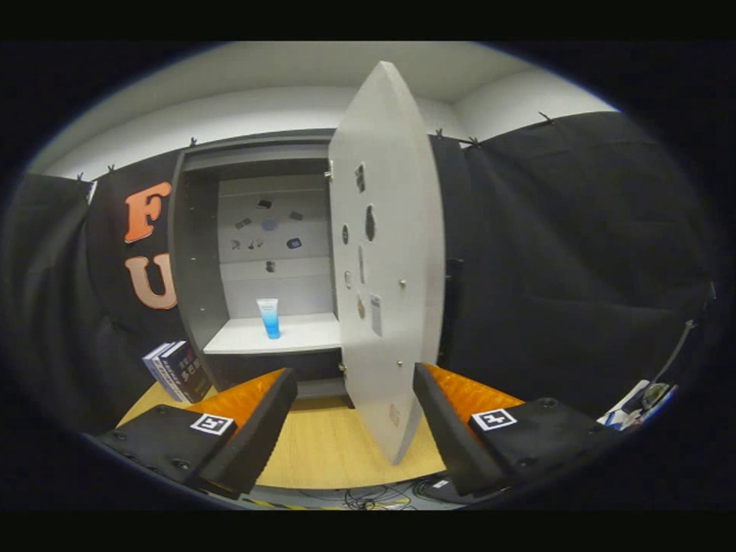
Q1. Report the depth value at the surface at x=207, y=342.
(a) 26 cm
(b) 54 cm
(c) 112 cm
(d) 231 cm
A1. b

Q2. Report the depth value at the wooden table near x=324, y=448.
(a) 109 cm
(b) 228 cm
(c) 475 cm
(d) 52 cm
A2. d

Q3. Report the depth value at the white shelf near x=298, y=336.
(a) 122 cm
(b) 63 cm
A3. b

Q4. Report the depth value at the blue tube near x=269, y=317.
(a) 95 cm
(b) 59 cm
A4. b

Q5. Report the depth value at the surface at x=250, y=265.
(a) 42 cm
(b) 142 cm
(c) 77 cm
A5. c

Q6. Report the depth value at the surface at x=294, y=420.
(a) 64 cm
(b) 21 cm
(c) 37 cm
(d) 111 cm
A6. a

